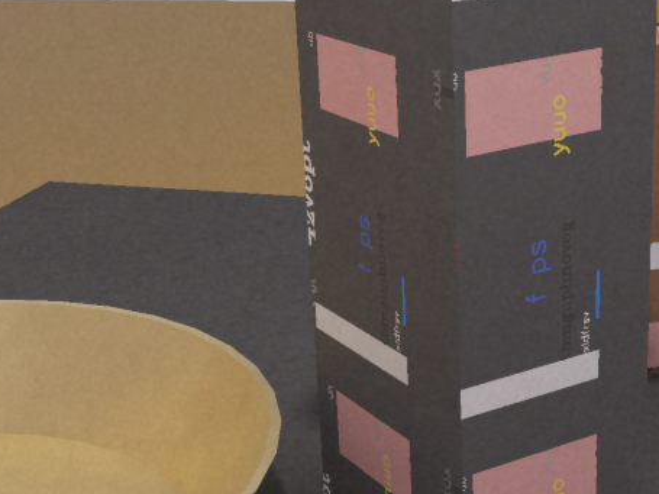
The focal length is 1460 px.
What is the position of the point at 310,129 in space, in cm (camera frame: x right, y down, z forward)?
(-0.5, -3.4, 42.3)

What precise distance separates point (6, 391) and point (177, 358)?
0.072 meters

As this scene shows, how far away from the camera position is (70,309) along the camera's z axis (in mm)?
528

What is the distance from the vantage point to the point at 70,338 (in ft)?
1.725

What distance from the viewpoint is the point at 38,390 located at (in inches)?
20.70

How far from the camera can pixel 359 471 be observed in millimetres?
440

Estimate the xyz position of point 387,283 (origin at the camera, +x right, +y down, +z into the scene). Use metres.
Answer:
(0.016, 0.010, 0.401)

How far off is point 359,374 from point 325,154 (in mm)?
65

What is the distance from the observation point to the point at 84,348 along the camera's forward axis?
523mm

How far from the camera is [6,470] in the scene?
1.634 ft

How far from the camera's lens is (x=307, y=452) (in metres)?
0.507

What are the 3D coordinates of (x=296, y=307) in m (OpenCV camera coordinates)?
(-0.015, 0.027, 0.639)

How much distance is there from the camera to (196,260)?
706 mm

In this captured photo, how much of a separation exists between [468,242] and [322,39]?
0.078 meters

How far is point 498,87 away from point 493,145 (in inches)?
0.57

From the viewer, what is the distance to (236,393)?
46.7 centimetres
